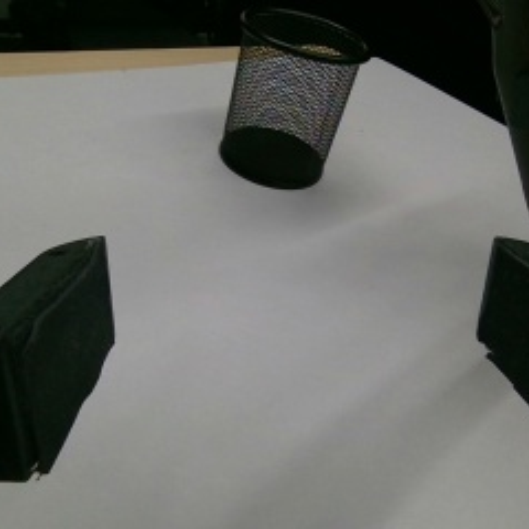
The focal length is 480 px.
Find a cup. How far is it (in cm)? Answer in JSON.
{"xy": [303, 56], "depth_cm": 28.5}
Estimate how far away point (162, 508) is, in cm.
17.1
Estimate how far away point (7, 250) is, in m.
0.245
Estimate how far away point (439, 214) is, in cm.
37.7
